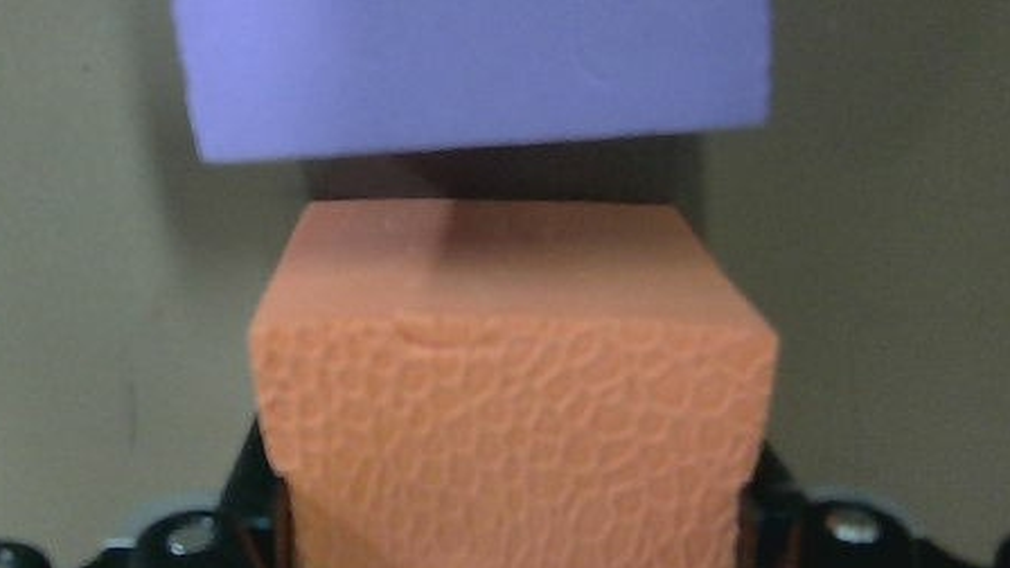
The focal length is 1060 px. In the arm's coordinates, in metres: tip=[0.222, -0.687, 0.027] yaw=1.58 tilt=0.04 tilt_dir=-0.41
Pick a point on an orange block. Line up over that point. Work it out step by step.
Orange block: at (517, 391)
Going straight down, the gripper lands at: (498, 430)
Error right in the image: about 0.001 m
Error up in the image: about 0.022 m
Image right, in the arm's axes = (cos(yaw), sin(yaw)) = (cos(1.58), sin(1.58)) = (-0.009, 1.000)
Image up, in the arm's axes = (-sin(yaw), cos(yaw)) = (-1.000, -0.009)
Move = error right * image right + error up * image up = 0.001 * (-0.009, 1.000) + 0.022 * (-1.000, -0.009) = (-0.022, 0.001) m
Goal = tip + move = (0.222, -0.687) + (-0.022, 0.001) = (0.200, -0.686) m
Distance to move = sqrt((-0.022)^2 + 0.001^2) = 0.022 m
Lined up to begin with (within 0.02 m)? 0.022 >= 0.02, so no
